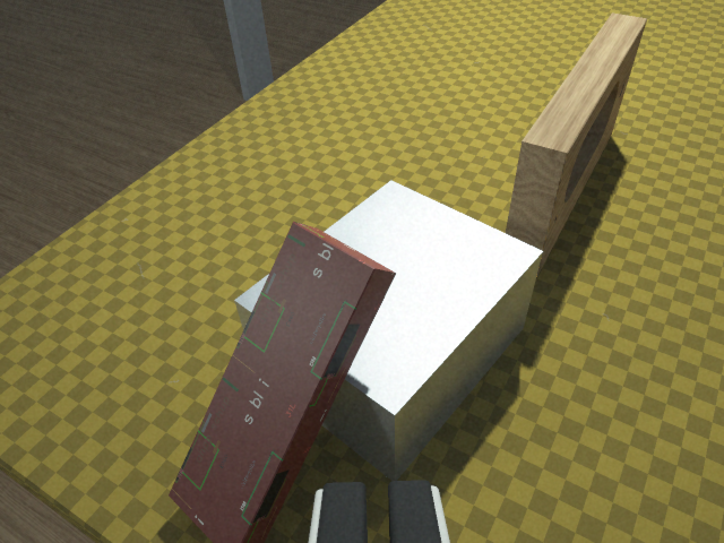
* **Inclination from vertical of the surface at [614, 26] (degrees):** 90
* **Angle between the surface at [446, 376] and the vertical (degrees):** 0
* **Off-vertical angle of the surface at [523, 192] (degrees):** 0
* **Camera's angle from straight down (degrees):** 45
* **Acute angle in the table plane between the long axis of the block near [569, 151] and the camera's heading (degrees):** 33
